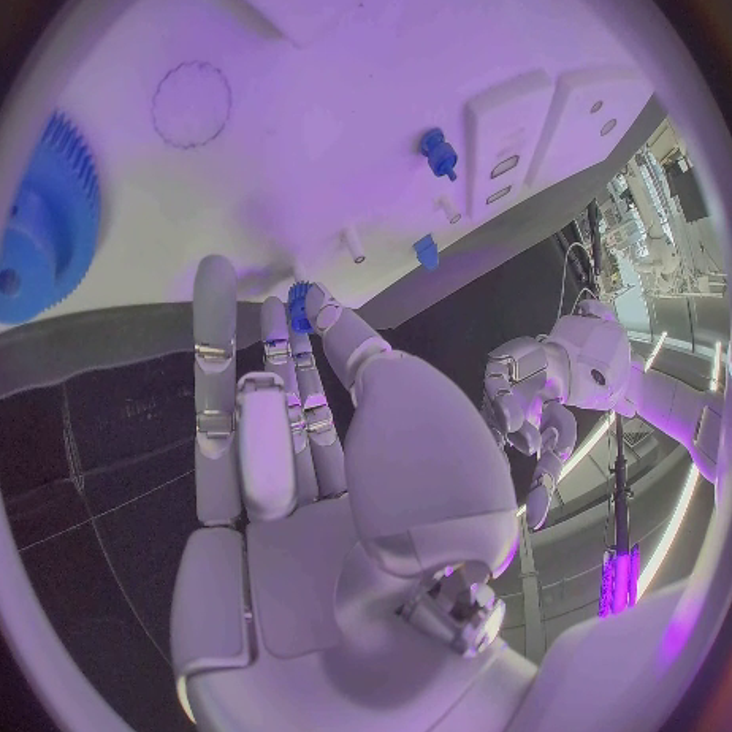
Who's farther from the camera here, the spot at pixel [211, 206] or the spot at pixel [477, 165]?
The spot at pixel [477, 165].
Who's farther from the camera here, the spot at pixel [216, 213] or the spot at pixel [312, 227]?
The spot at pixel [312, 227].
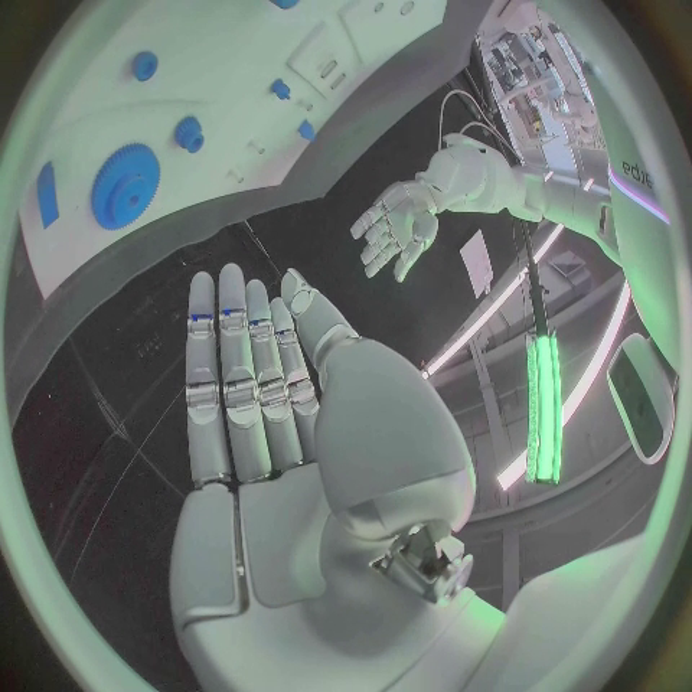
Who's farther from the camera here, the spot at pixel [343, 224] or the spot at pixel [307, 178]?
The spot at pixel [343, 224].
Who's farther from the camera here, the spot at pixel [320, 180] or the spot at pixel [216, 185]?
The spot at pixel [320, 180].
